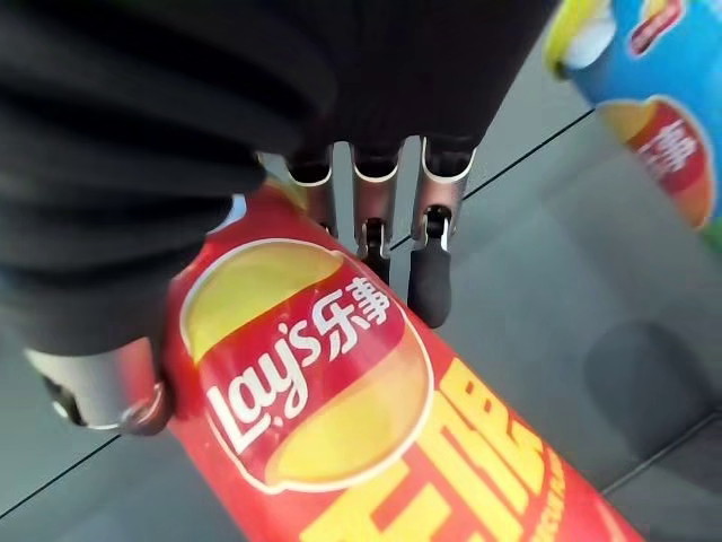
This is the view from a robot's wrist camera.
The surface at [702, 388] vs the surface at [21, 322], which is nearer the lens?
the surface at [21, 322]
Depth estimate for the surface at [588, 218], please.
239 mm
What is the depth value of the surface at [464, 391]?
81 mm
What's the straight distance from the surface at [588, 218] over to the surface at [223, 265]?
248 mm
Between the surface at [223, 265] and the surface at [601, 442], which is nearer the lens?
the surface at [223, 265]
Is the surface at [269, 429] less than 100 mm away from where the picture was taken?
yes
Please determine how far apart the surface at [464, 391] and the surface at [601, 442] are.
207 mm
